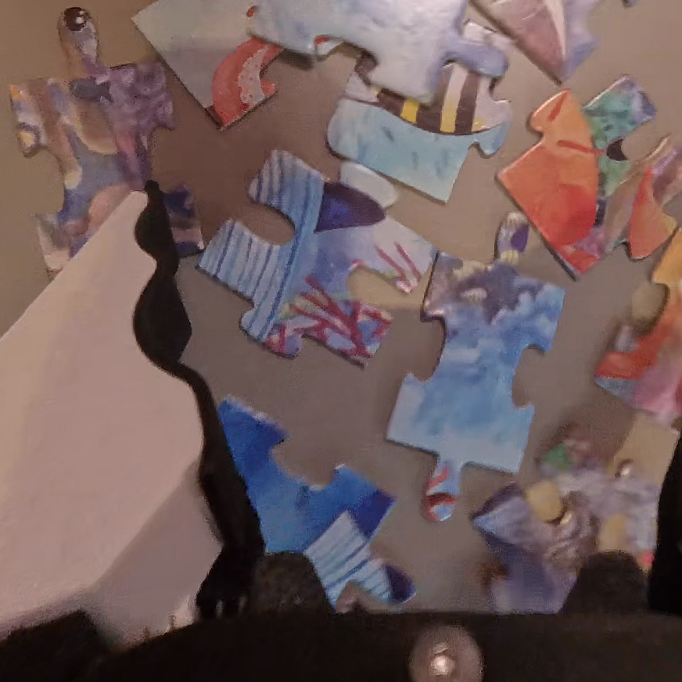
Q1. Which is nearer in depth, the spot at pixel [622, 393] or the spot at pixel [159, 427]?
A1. The spot at pixel [159, 427]

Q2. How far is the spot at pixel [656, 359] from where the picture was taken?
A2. 0.155 metres

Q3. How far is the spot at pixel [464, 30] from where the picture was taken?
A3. 0.148 metres

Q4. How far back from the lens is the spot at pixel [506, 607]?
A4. 0.161 metres

